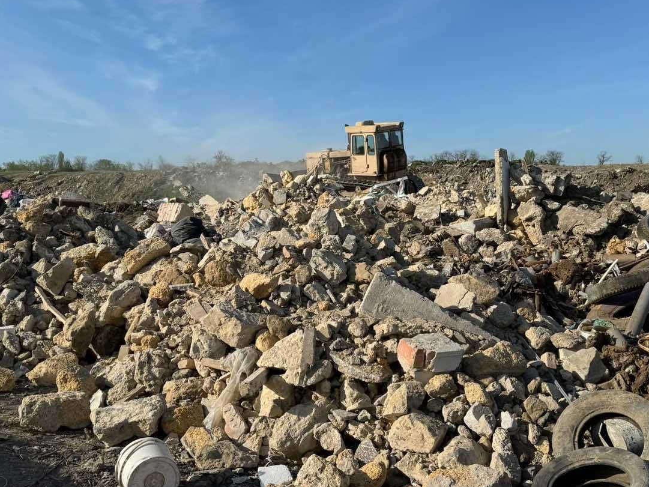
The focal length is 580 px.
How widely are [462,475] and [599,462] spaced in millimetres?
948

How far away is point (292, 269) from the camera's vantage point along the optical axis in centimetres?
664

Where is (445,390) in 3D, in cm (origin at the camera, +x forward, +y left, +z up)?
(479, -101, -123)

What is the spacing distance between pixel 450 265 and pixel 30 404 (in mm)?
4729

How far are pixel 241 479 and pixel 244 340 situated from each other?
1.43 metres

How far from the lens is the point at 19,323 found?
291 inches

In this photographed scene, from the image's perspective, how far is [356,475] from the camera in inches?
166

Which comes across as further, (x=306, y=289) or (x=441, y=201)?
(x=441, y=201)

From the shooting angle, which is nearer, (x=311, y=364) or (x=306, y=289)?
(x=311, y=364)

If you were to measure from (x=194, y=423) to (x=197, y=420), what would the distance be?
36mm

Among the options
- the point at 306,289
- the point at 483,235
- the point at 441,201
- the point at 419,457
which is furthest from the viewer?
the point at 441,201

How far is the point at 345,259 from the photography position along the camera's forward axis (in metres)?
6.83

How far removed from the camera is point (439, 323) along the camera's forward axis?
18.6 feet

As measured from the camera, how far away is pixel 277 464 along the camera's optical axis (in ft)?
15.3

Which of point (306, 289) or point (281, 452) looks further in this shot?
point (306, 289)

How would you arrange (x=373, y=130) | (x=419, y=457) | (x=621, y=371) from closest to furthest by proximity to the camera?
(x=419, y=457), (x=621, y=371), (x=373, y=130)

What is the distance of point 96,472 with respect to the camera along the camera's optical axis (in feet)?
15.2

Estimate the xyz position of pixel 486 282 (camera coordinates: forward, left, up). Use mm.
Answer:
(6283, -1767, -427)

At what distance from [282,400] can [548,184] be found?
24.7 feet

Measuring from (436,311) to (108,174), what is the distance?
28.7 m

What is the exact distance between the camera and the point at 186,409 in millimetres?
5224

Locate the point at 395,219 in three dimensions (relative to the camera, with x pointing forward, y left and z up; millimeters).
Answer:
(8708, -1072, 353)

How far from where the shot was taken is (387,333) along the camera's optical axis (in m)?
5.33
